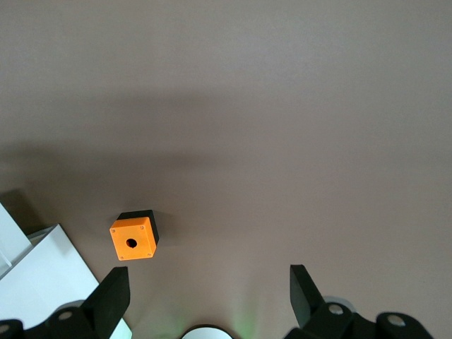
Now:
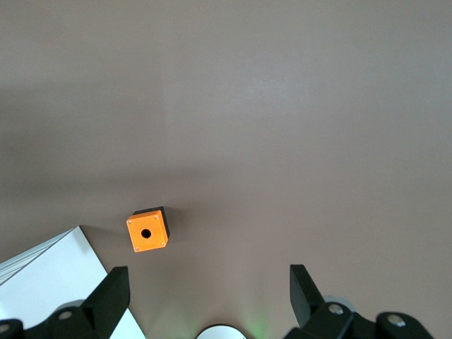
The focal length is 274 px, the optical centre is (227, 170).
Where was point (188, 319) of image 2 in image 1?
[176, 317]
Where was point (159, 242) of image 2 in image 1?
[145, 252]
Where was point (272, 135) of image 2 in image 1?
[281, 141]
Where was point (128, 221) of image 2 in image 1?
[111, 229]
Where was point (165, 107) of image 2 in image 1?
[156, 100]
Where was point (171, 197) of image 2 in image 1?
[161, 201]
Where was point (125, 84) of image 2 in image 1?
[107, 68]
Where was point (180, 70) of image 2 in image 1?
[176, 56]
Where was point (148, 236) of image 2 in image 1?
[134, 245]
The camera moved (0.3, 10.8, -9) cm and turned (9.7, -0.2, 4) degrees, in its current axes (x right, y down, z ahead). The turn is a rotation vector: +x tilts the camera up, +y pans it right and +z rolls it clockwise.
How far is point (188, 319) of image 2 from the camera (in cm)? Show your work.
In image 1: (176, 317)
Lens distortion: small
Corrected for the turn = (176, 317) rotated by (-9.7, 0.2, -4) degrees = (184, 387)
Shift in y = 387 - 319 = 68 px
Pixels from centre = 387 - 170 = 217 px
Depth = (focal length × move down - pixels from centre × move ahead) / shift = (274 × 10.8 - 217 × (-9)) / 68 = (2959.2 - (-1953)) / 68 = 4912.2 / 68 = 72.2 cm
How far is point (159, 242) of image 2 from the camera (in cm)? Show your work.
In image 1: (145, 252)
Lens distortion: small
Corrected for the turn = (145, 252) rotated by (-9.7, 0.2, -4) degrees = (148, 312)
Shift in y = 312 - 242 = 70 px
Pixels from centre = 312 - 170 = 142 px
Depth = (focal length × move down - pixels from centre × move ahead) / shift = (274 × 10.8 - 142 × (-9)) / 70 = (2959.2 - (-1278)) / 70 = 4237.2 / 70 = 60.5 cm
